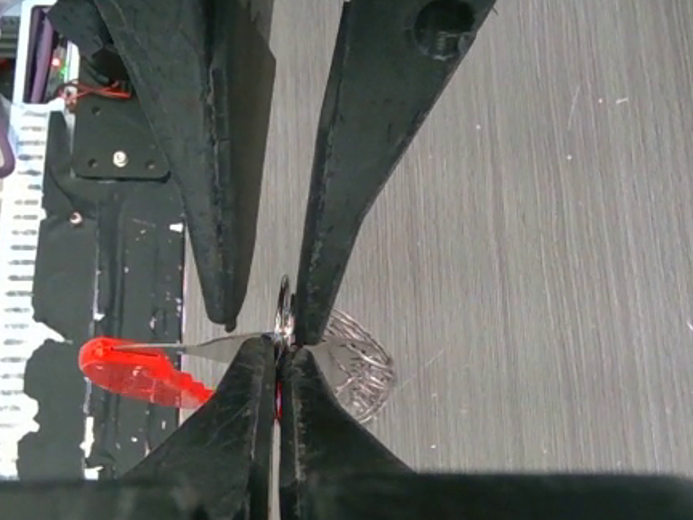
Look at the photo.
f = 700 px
[request] What's the spatial distance between the surface at (493, 371) and the surface at (413, 24) (m)? Reply in plain English.
[reply] About 0.427 m.
[request] Which is farther away in this picture, the surface at (493, 371) or the surface at (199, 142)? Reply in plain English.
[reply] The surface at (493, 371) sits farther back.
[request] If I'm looking through this camera, how far away is the surface at (672, 411) (m)? Reply in plain English.
[reply] Depth: 0.508 m.
[request] please estimate depth for the surface at (113, 60)
In m, please. Reply in plain English.
[reply] The surface at (113, 60) sits about 0.457 m away.
[request] please estimate depth for the surface at (413, 24)
In m, please. Reply in plain English.
[reply] It's roughly 0.093 m from the lens.
